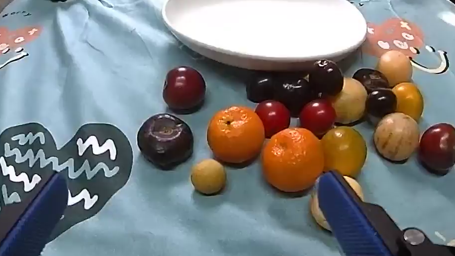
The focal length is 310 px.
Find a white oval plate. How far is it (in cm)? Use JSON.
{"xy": [250, 23], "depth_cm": 39.8}
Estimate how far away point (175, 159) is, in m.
0.234
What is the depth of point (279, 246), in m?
0.175
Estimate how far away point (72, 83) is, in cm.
33.5
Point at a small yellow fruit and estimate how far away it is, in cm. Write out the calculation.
Location: (209, 176)
Endpoints: (190, 176), (226, 176)
Span in pixels = 226 − 190 = 36 px
Actual span ≈ 2.5 cm
Depth = focal length × actual span ÷ span in pixels = 310 × 2.5 ÷ 36 = 21.5 cm
